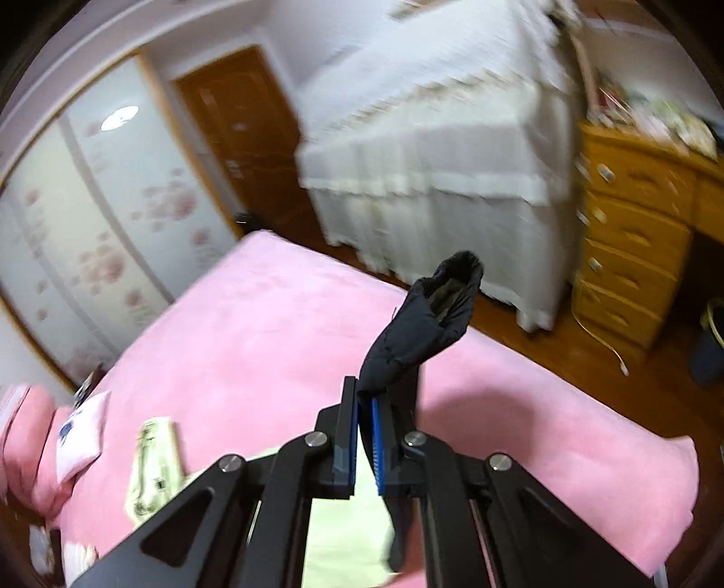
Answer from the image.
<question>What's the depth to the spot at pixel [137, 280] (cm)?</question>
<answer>It's roughly 146.6 centimeters from the lens.</answer>
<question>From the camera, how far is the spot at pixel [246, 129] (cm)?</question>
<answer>The depth is 182.7 centimeters.</answer>
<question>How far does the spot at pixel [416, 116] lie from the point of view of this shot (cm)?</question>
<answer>It's 69.2 centimeters away.</answer>
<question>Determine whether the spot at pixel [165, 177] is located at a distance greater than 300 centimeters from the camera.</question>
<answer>no</answer>
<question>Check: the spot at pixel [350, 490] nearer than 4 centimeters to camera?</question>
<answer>no</answer>
